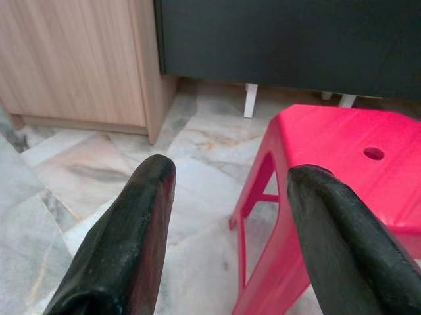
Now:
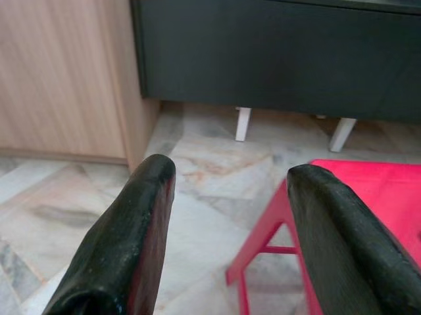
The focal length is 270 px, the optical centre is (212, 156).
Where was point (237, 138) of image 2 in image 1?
[245, 115]
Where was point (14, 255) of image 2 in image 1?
[55, 199]
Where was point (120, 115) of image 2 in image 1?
[142, 86]
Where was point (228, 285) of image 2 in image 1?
[230, 230]
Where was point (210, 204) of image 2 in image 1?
[218, 168]
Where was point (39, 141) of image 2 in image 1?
[73, 110]
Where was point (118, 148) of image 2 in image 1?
[140, 119]
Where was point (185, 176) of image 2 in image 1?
[197, 145]
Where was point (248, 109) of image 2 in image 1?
[255, 90]
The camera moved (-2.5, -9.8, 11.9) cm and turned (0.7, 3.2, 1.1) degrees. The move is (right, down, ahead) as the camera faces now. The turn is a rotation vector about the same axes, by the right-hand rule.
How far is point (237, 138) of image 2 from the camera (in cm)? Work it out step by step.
Same point in image 1: (245, 115)
Lens distortion: small
With the camera's turn undone = (245, 115) rotated by (-0.7, -3.2, -1.1) degrees = (229, 118)
Disparity in y = 118 - 138 = -20 px
Pixels from centre = 118 - 156 = -38 px
Depth = (focal length * move down - pixels from centre * move ahead) / disparity = (270 * (-9.8) - (-38) * 11.9) / (-20) = (-2646 - (-452.2)) / (-20) = -2193.8 / (-20) = 109.7 cm
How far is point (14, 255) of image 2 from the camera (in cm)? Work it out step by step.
Same point in image 1: (55, 199)
Lens distortion: small
With the camera's turn undone = (55, 199) rotated by (-0.7, -3.2, -1.1) degrees = (35, 207)
Disparity in y = 207 - 255 = -48 px
Pixels from centre = 207 - 156 = 51 px
Depth = (focal length * move down - pixels from centre * move ahead) / disparity = (270 * (-9.8) - 51 * 11.9) / (-48) = (-2646 - 606.9) / (-48) = -3252.9 / (-48) = 67.8 cm
